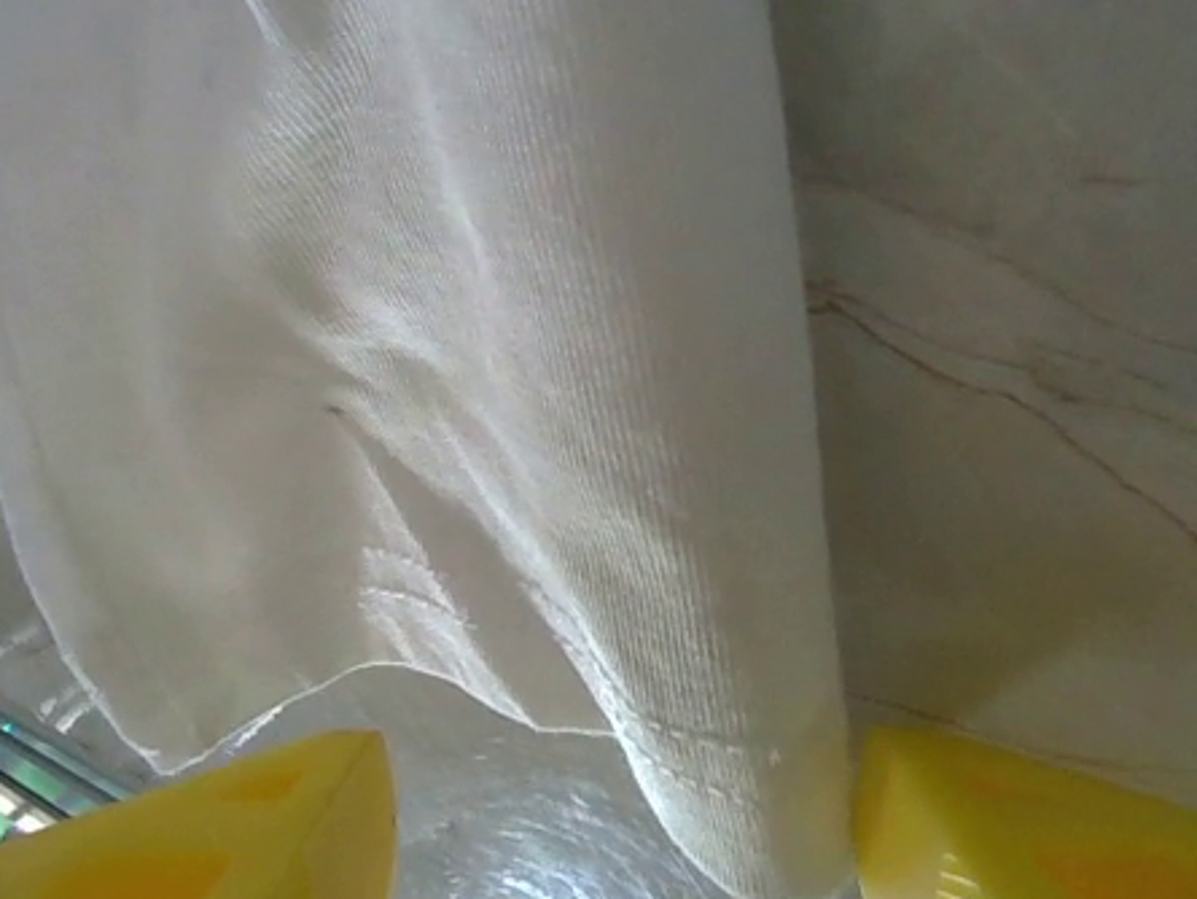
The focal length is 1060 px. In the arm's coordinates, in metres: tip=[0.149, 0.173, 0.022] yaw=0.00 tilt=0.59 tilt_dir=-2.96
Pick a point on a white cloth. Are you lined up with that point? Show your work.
White cloth: pixel (273, 189)
Going straight down, the gripper lands at: (639, 756)
Offset right in the image ≈ -0.046 m
Offset up in the image ≈ 0.042 m
Image right, in the arm's axes = (cos(yaw), sin(yaw)) = (cos(0.00), sin(0.00)) = (1.000, 0.000)
Image up, in the arm's axes = (-sin(yaw), cos(yaw)) = (0.000, 1.000)
Move = offset right · image right + offset up · image up = -0.046 · (1.000, 0.000) + 0.042 · (0.000, 1.000) = (-0.046, 0.042) m
Target = tip + move = (0.149, 0.173) + (-0.046, 0.042) = (0.103, 0.215) m
Distance to move = √((-0.046)² + 0.042²) = 0.062 m
Lined up (within 0.02 m)? 0.062 ≥ 0.02, so no
